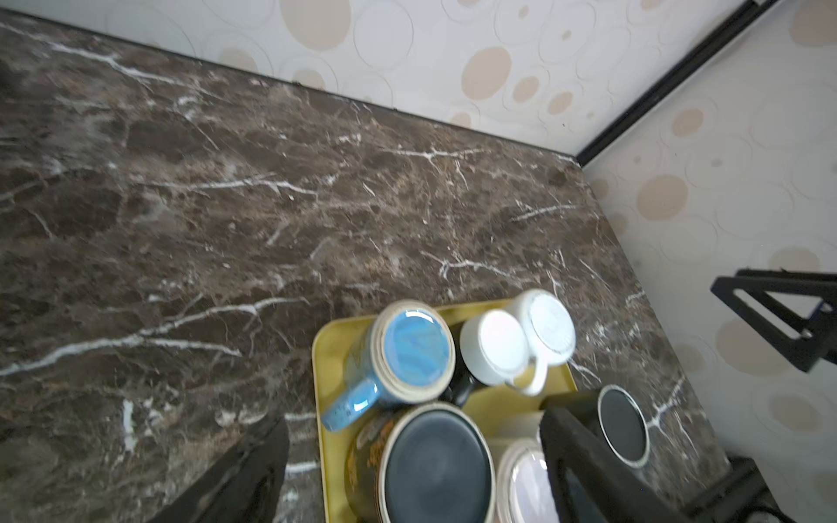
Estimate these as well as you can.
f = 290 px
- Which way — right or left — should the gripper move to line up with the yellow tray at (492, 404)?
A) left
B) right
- B
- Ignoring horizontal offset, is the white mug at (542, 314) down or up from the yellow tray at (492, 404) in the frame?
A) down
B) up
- B
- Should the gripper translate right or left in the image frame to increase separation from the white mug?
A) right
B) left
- B
